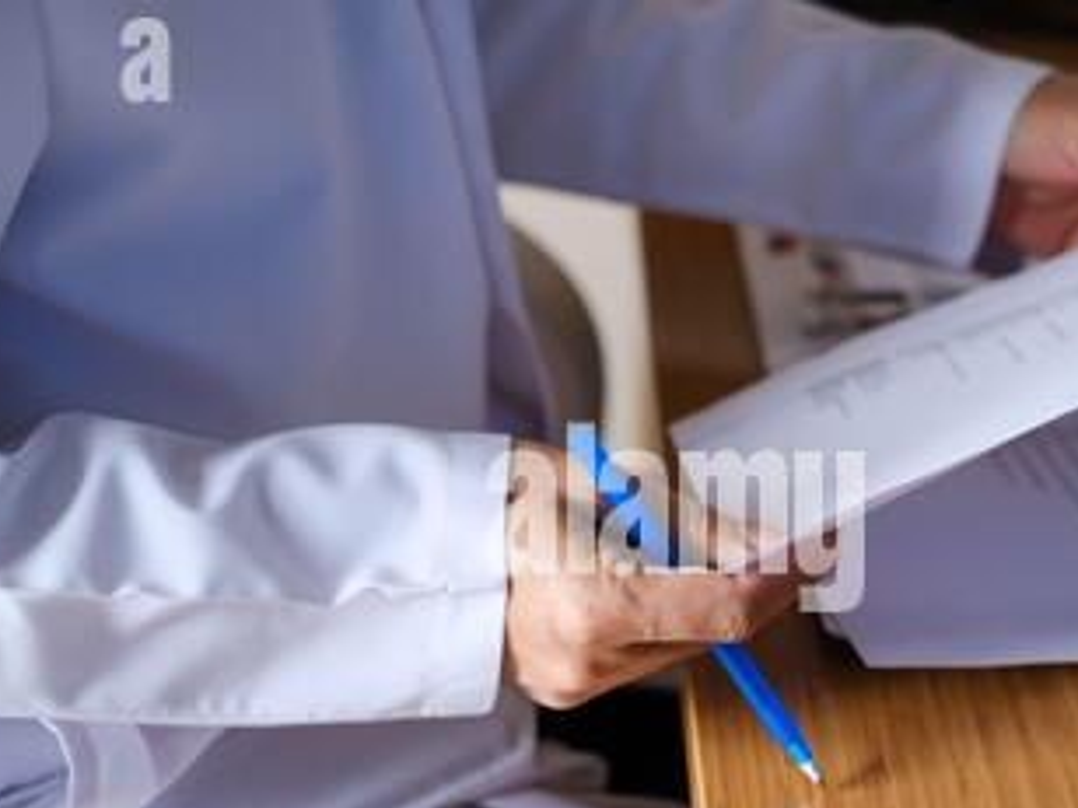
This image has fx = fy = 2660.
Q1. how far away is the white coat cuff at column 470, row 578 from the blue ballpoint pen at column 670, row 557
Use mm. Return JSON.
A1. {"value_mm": 64}

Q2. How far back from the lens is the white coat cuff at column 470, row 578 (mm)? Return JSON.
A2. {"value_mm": 844}

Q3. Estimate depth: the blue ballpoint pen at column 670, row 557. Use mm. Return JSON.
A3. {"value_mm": 843}

